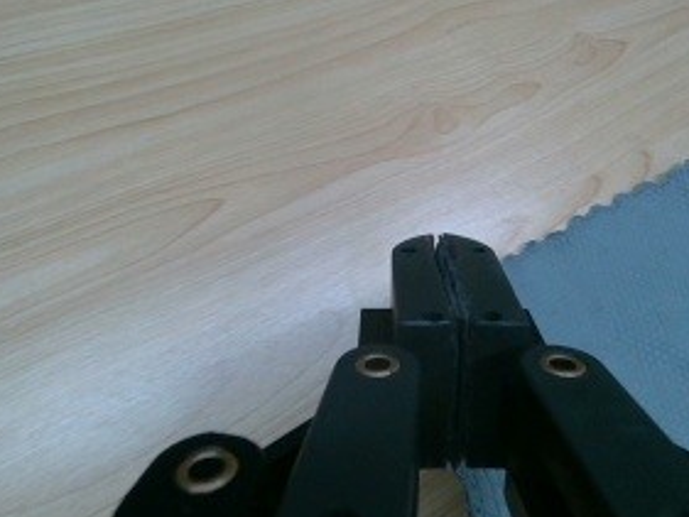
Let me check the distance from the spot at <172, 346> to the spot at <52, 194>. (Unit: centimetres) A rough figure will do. 8
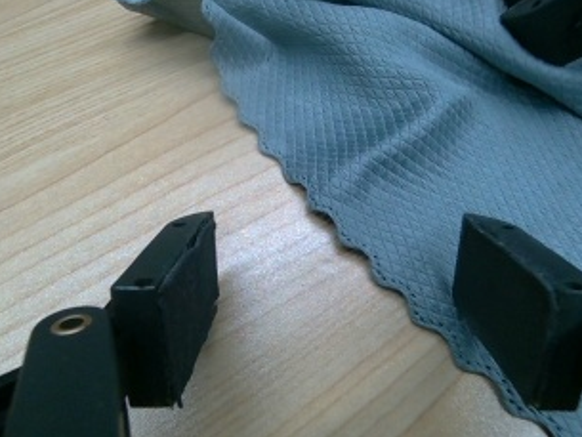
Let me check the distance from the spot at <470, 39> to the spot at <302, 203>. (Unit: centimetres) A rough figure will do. 8
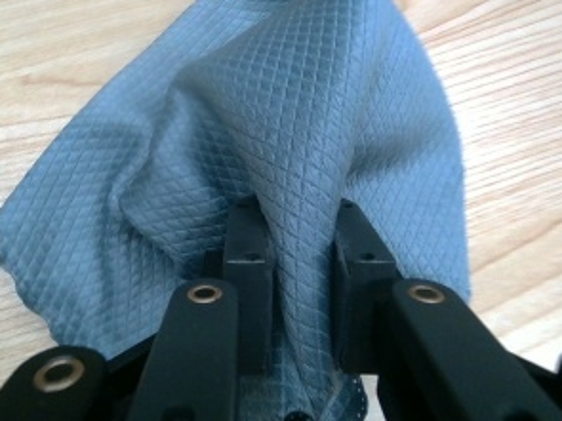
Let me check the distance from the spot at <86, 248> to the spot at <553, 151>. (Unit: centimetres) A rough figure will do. 15
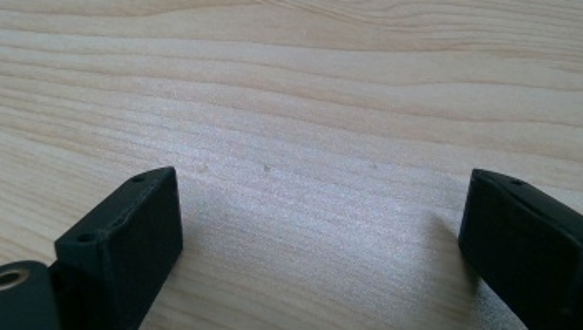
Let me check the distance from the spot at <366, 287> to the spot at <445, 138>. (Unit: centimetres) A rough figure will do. 6
